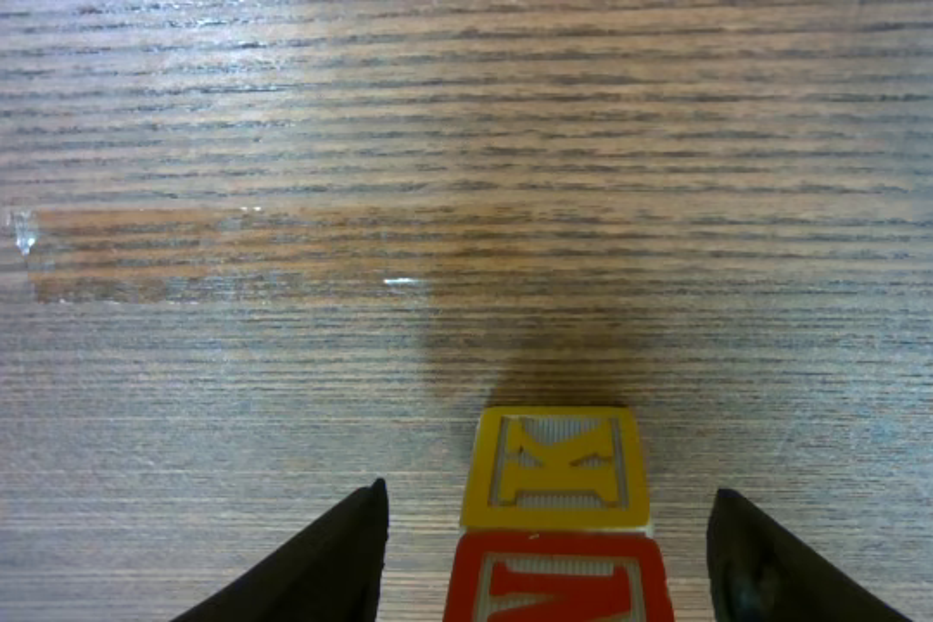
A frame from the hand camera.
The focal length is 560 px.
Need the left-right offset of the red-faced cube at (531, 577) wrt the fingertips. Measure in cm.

0.2 cm left

